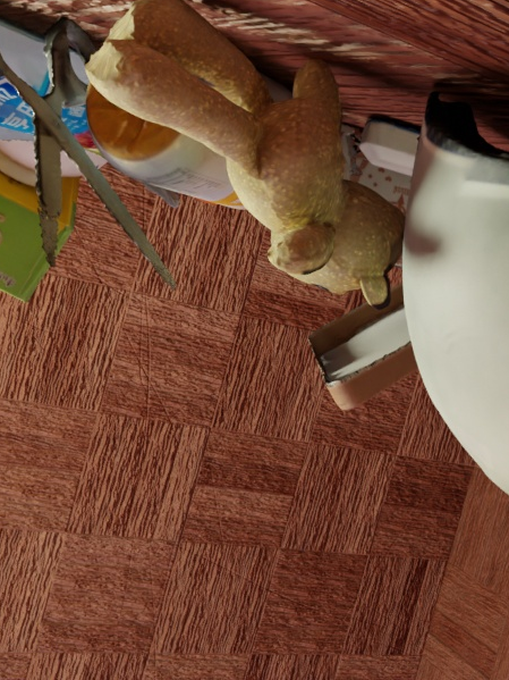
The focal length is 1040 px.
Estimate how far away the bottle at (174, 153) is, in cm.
51.9
